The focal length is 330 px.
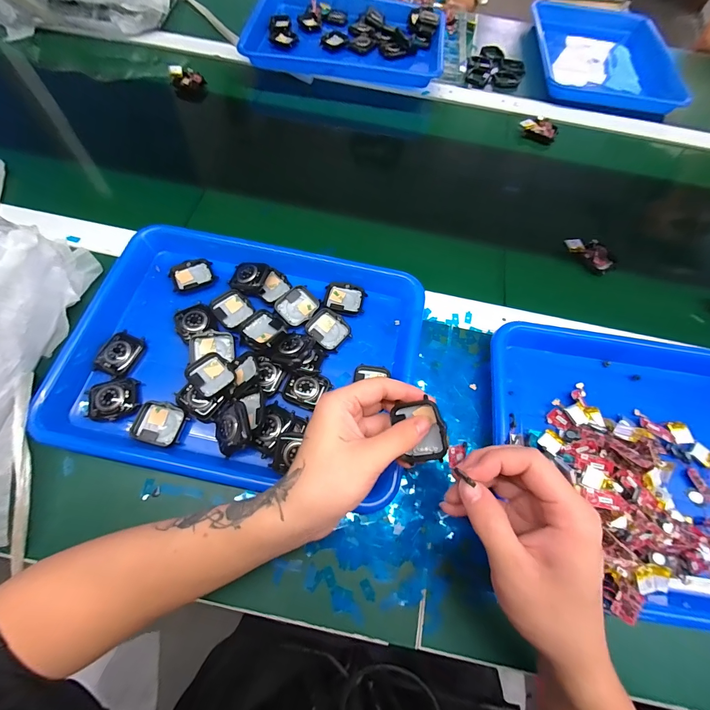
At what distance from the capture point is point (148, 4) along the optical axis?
0.54 meters

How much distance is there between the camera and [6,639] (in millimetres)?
200

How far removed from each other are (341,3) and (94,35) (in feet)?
1.41

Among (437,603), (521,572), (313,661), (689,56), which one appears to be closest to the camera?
(521,572)

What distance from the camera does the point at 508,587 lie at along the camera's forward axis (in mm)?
195

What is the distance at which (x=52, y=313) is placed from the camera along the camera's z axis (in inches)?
13.15

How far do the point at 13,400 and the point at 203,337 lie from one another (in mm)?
161

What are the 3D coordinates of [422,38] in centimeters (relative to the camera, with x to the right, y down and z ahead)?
(11.6, -54.9, 58.1)

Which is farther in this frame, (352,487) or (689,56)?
(689,56)

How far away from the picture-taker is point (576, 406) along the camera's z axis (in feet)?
1.07

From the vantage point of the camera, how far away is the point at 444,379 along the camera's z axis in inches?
14.11

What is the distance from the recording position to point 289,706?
1.010ft

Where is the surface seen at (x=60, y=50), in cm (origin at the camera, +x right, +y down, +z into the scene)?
(-51.0, -52.8, 58.0)

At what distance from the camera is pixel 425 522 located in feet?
0.99

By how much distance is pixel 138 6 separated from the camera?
0.54 meters

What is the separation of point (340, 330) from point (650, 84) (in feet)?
2.71

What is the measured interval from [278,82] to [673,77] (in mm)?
738

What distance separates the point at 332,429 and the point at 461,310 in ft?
0.78

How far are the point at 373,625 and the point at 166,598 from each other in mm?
159

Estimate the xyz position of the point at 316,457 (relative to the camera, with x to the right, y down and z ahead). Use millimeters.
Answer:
(-26, 68, 222)

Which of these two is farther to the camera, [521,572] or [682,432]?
[682,432]

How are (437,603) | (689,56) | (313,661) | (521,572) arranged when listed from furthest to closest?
(689,56) > (313,661) > (437,603) > (521,572)

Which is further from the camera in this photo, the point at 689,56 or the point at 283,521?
the point at 689,56
